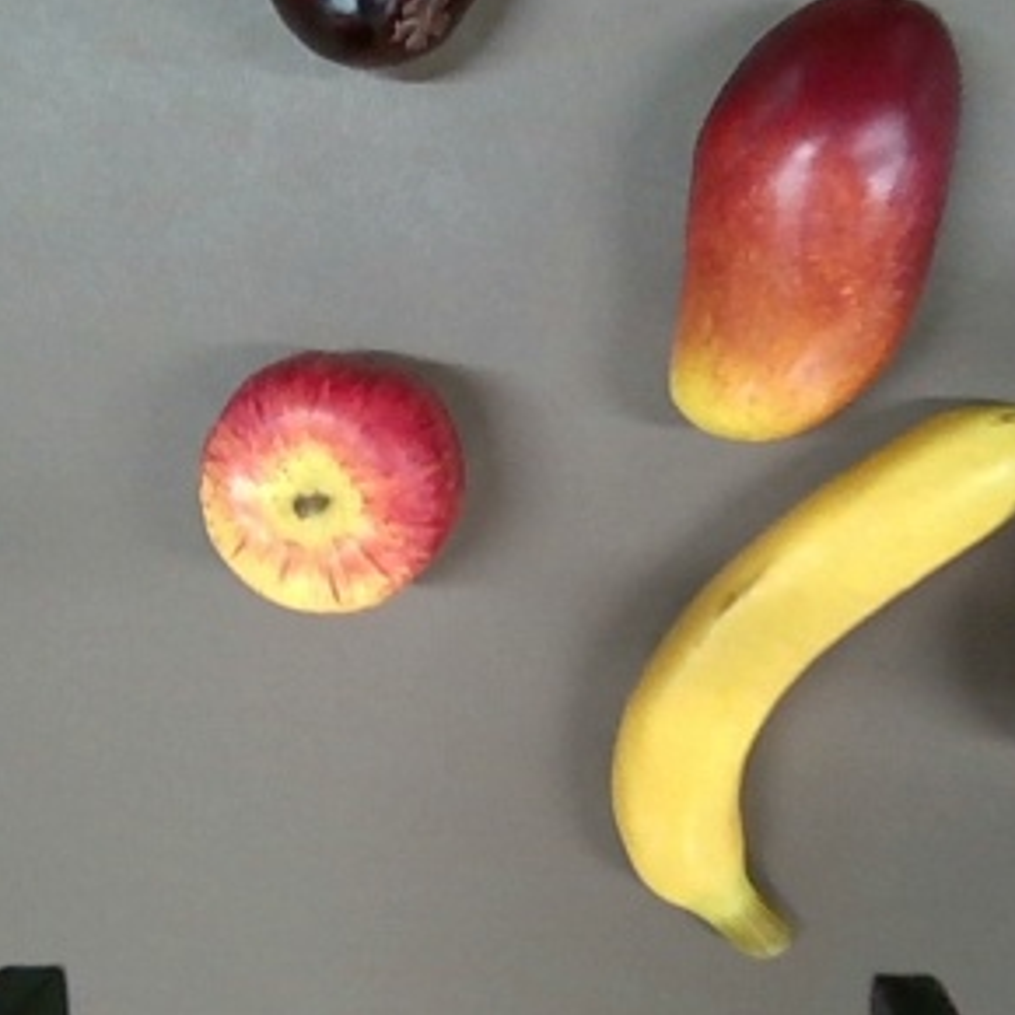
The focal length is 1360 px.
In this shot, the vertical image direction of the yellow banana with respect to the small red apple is down.
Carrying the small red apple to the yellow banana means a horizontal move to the right in the frame.
